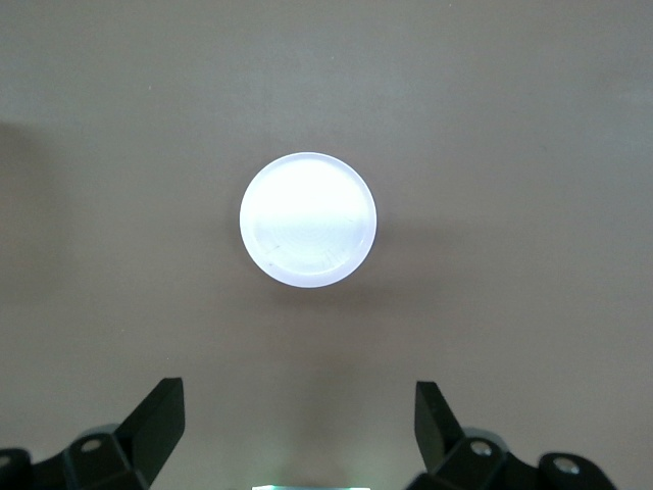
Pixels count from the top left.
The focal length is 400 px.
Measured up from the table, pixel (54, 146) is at 0.0 cm.
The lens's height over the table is 54.6 cm.
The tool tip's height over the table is 39.9 cm.
